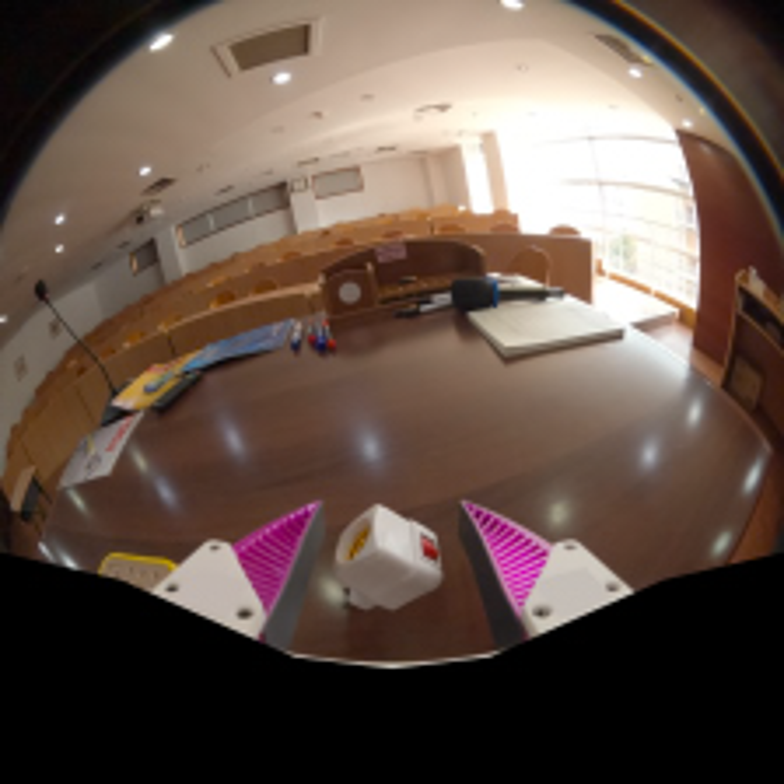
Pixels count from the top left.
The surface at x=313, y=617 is 0.000 m above the table.
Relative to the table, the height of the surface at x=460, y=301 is 0.020 m.
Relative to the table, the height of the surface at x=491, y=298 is 0.023 m.
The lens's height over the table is 0.211 m.
